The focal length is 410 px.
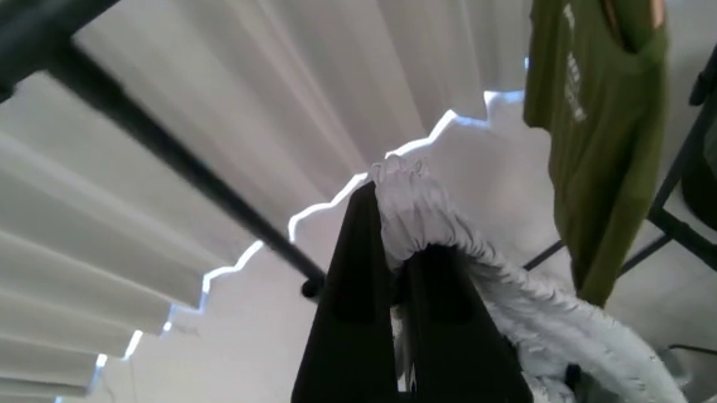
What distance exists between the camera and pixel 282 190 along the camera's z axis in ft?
4.39

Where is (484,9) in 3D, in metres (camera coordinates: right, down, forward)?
(0.352, -0.537, 1.156)

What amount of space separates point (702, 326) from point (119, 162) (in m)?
1.41

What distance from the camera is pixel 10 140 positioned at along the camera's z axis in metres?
0.80

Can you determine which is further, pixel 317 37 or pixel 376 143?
pixel 376 143

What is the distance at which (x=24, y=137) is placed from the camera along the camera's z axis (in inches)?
32.05

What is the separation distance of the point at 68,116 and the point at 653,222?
141.2 cm

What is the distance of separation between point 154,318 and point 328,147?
85.8 centimetres

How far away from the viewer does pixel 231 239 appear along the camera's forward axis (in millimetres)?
1389

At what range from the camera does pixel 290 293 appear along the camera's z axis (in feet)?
4.46

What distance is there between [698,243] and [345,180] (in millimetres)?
997

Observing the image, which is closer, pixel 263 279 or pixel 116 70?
pixel 116 70

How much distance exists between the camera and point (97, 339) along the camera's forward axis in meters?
1.34

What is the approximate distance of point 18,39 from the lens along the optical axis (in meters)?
0.21

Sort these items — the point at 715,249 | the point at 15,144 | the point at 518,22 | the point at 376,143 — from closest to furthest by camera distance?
the point at 15,144, the point at 715,249, the point at 518,22, the point at 376,143

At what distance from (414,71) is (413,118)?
18.3cm

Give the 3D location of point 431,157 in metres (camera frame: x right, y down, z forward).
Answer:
(0.250, -0.152, 1.421)

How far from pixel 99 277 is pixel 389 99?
3.293 ft

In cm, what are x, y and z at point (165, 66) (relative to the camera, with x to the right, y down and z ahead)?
(-41.8, -29.3, 88.1)

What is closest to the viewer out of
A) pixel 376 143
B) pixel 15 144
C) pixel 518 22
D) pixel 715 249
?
pixel 15 144

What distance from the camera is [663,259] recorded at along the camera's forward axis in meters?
1.04

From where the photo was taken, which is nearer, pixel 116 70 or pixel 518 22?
pixel 116 70

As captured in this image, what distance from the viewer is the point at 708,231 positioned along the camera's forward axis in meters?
1.03
